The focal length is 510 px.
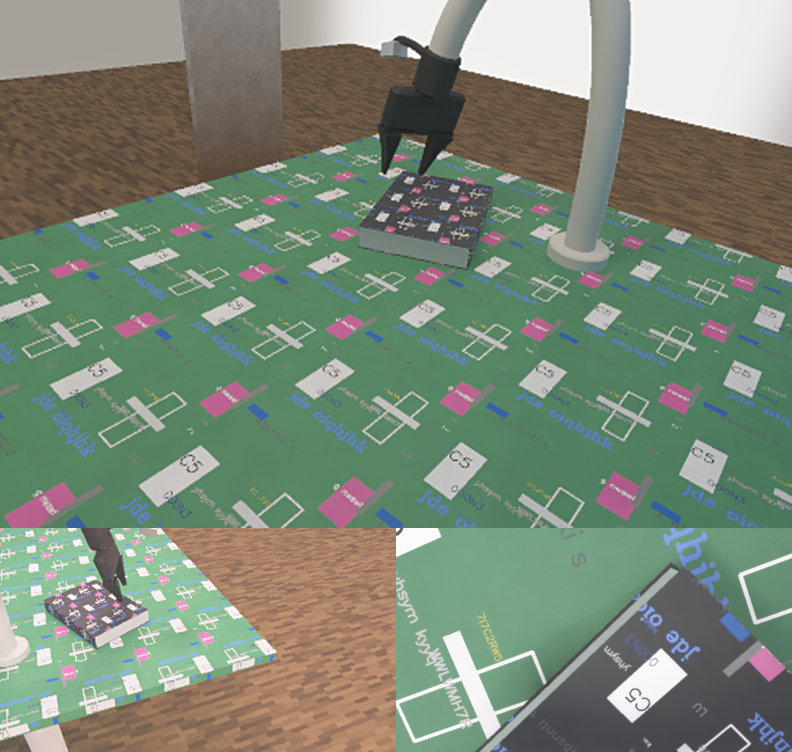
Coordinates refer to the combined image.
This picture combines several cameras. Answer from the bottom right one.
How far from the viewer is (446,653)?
9.07 inches

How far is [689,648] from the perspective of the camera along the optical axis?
7.60 inches

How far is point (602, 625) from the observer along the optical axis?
227 millimetres

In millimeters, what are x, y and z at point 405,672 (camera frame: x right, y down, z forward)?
(-89, 15, 233)

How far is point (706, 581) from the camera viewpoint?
0.224m

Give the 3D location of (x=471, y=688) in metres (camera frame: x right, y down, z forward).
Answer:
(-0.058, 0.022, 0.234)

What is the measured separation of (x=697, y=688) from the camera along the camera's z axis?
19.6 cm

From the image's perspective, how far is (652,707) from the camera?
0.648 feet

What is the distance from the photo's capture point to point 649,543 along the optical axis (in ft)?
0.724

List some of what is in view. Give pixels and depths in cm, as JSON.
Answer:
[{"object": "book", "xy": [696, 714], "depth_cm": 19.8}]

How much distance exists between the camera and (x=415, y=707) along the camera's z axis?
0.236m
